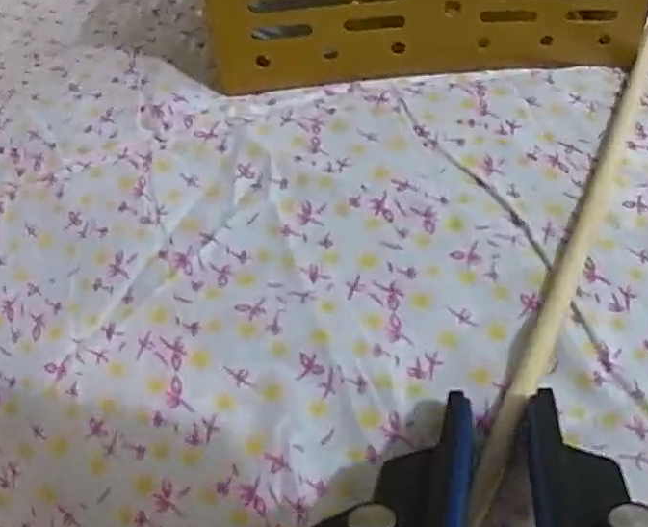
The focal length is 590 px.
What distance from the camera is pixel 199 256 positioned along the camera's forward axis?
0.160 metres

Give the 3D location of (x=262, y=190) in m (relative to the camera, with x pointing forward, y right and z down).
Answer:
(0.171, -0.018, -0.021)

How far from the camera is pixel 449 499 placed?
0.084 m

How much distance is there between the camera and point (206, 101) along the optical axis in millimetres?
198

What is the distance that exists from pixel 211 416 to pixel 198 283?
37 millimetres

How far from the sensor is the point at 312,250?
0.518 feet

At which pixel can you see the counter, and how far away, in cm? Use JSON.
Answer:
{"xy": [107, 246], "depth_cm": 16.6}

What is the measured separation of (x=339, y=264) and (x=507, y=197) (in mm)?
51

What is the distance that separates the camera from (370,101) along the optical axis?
0.616ft

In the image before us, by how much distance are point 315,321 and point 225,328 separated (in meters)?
0.023

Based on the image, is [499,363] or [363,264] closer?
[499,363]

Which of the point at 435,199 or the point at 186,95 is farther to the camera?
the point at 186,95

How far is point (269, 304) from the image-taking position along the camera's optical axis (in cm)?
14.9

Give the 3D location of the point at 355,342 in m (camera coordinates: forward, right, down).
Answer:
(0.141, 0.007, 0.019)

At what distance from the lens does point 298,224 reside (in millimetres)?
163

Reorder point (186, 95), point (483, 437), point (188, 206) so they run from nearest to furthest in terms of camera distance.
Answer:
point (483, 437), point (188, 206), point (186, 95)

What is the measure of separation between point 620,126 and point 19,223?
0.652 feet

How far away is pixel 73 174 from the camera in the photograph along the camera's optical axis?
0.184m
